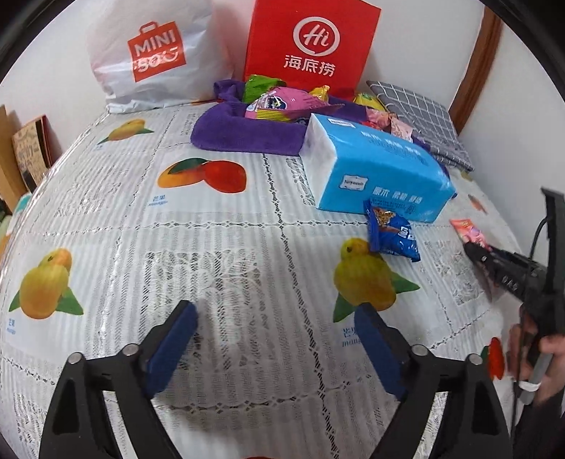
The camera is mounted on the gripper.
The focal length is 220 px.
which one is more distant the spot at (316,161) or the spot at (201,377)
The spot at (316,161).
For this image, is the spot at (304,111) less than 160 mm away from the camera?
No.
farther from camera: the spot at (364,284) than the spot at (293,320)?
Yes.
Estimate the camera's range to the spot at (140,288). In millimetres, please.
111 mm.
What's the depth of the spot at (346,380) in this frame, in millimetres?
99 mm.
